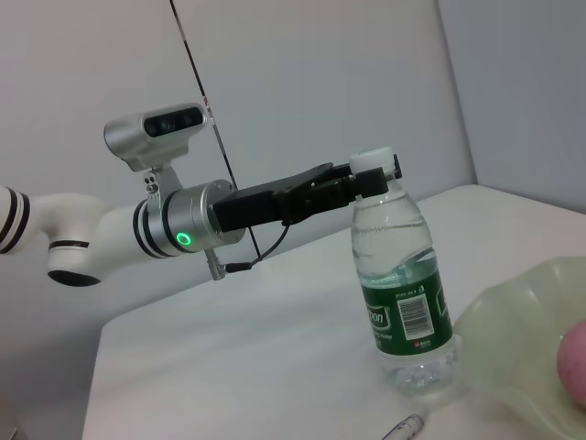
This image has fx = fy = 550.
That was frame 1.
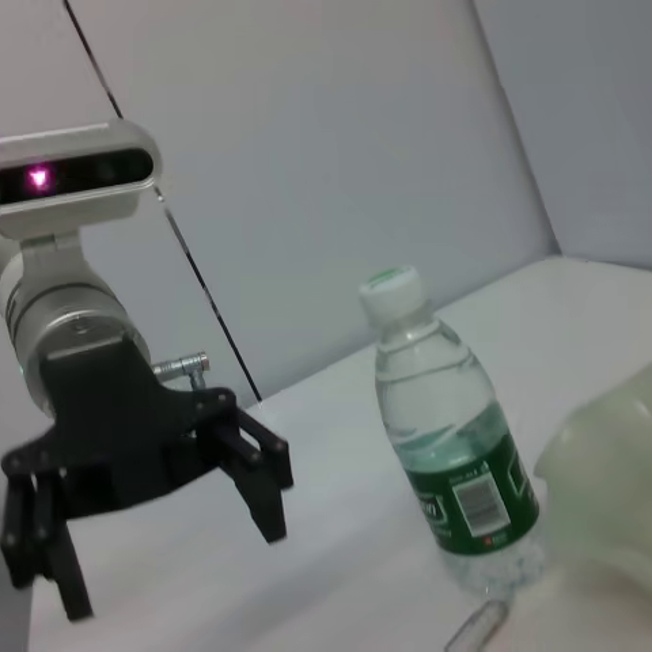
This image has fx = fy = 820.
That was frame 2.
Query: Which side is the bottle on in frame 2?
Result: Right.
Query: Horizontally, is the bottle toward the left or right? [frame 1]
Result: Right.
